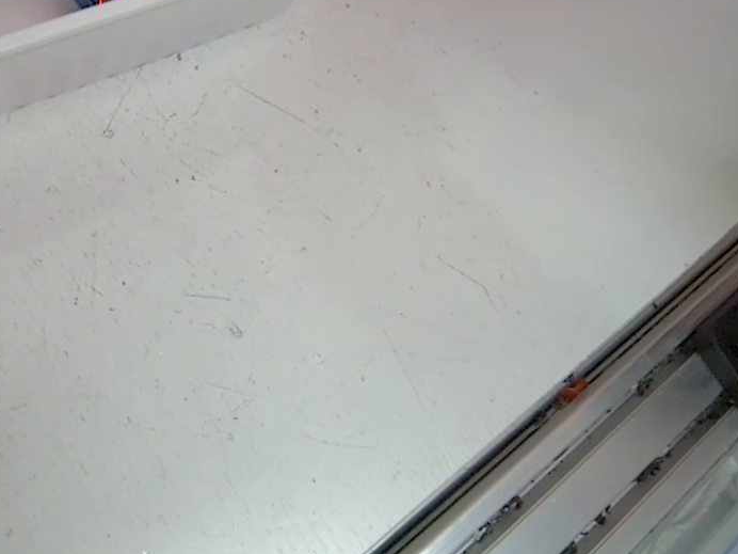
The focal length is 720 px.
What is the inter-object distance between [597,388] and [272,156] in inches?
7.41

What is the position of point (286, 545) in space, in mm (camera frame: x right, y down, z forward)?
(-33, 101, 288)

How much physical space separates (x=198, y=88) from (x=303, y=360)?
129 millimetres

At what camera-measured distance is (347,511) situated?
30.6 cm

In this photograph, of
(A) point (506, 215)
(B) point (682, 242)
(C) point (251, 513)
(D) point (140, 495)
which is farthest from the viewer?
(B) point (682, 242)

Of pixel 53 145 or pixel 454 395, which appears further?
pixel 454 395

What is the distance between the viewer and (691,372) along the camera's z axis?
1.404 feet

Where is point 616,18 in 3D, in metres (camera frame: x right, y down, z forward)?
(0.133, -0.139, 0.497)

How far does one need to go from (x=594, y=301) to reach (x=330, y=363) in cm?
15.3

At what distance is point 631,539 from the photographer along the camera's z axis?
0.372 metres

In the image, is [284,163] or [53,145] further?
[284,163]

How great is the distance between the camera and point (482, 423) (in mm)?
355

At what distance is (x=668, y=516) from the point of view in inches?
15.25

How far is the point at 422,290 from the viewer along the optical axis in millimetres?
363

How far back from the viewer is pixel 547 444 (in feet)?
1.211

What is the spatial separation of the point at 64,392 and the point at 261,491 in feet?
0.291

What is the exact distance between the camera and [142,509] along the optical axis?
261 millimetres

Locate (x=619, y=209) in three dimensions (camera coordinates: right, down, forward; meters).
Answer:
(0.122, -0.031, 0.445)

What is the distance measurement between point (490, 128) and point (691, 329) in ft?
0.457

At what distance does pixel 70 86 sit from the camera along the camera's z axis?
0.297 metres

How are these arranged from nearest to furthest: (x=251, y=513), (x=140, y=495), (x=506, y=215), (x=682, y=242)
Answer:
(x=140, y=495)
(x=251, y=513)
(x=506, y=215)
(x=682, y=242)

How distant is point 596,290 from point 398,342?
12.0cm

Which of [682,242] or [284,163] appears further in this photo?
[682,242]
